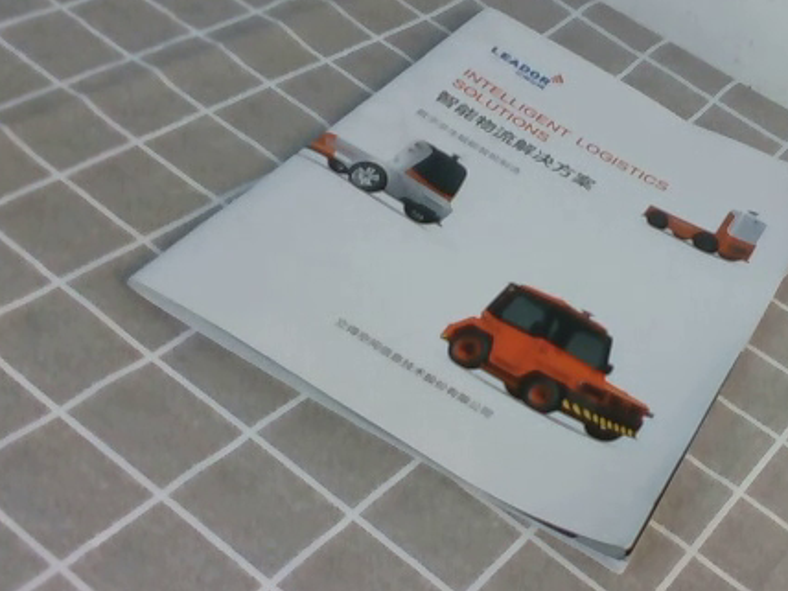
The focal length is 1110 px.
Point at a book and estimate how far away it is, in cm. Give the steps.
Location: (514, 267)
Opposite edges: (312, 143), (725, 373)
Size in the image = √((725 - 312)² + (373 - 143)²) = 473 px
True size ≈ 21.1 cm
Distance = focal length · true size / size in the image = 1110 · 21.1 / 473 = 49.5 cm
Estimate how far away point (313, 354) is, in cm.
42.6
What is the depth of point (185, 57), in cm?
52.3
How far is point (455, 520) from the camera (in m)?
0.394
